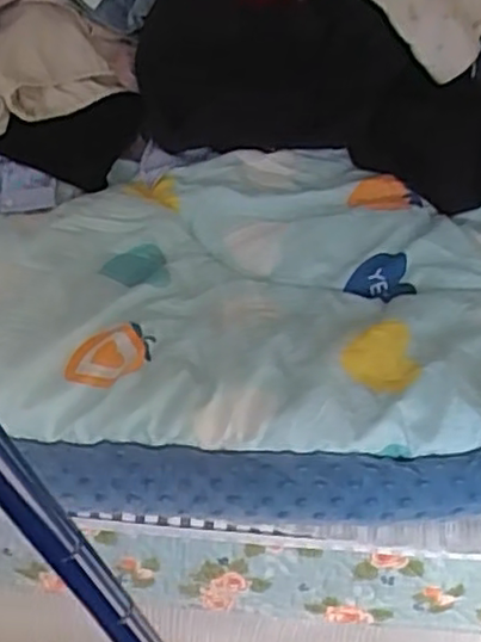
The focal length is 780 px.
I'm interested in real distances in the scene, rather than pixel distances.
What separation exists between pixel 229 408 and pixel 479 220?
0.414m

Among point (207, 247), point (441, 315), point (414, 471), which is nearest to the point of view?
point (414, 471)

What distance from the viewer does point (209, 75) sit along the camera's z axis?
3.166ft

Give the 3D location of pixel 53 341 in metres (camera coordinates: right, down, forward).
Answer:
(-0.184, 0.021, 0.758)

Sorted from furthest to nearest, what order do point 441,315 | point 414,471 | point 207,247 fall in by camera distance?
point 207,247 > point 441,315 > point 414,471

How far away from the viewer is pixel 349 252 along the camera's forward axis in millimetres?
891

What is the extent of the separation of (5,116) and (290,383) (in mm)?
504

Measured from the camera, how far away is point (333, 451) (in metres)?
0.726

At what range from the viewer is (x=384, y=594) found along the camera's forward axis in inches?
30.97

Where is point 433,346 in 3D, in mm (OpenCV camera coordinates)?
(191, 25, 788)

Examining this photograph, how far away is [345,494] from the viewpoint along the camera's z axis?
2.343 ft

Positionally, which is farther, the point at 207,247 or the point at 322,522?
the point at 207,247

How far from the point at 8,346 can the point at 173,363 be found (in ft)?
0.533

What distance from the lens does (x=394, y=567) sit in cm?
76.5

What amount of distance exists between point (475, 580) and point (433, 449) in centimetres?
15.2

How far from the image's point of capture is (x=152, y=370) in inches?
29.99

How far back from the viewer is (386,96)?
95.3 centimetres

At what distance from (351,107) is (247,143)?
132 millimetres

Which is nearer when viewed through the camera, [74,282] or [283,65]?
[74,282]

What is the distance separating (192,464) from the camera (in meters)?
0.728

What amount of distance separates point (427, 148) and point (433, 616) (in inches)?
20.76

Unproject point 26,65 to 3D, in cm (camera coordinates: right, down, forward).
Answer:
(-26.5, -31.8, 95.5)
